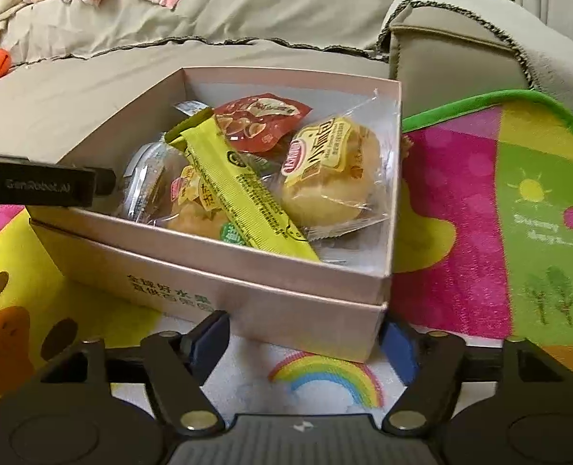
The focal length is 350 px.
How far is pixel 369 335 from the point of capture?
130mm

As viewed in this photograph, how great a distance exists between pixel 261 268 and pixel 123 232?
6.7 centimetres

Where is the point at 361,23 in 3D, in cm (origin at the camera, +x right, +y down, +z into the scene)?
(16.7, -48.3, 70.1)

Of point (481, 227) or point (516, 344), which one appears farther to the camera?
point (481, 227)

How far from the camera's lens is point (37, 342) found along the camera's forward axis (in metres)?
0.184

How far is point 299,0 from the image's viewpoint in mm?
697

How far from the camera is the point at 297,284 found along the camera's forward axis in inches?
4.90

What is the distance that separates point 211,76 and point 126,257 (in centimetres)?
21.4

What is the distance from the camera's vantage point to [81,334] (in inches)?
7.37

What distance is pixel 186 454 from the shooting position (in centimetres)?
4.8

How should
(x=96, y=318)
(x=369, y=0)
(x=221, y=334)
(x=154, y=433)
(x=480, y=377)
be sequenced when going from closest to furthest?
(x=154, y=433) → (x=480, y=377) → (x=221, y=334) → (x=96, y=318) → (x=369, y=0)

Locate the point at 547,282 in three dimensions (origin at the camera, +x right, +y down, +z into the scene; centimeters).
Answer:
(17.4, 3.3, 18.9)

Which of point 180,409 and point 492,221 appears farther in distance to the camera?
point 492,221

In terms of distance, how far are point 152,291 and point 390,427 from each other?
0.141m

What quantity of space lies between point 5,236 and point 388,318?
34.9 cm

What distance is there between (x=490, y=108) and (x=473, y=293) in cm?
19.7

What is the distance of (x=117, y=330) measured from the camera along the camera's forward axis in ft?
0.610

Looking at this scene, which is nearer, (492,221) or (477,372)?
(477,372)

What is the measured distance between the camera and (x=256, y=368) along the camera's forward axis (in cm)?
16.7

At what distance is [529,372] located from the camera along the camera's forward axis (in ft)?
0.236

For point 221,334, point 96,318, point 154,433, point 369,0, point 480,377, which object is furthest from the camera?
point 369,0

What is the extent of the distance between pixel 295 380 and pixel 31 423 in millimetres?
131

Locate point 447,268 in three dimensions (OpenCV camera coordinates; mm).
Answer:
(102, 23, 208)
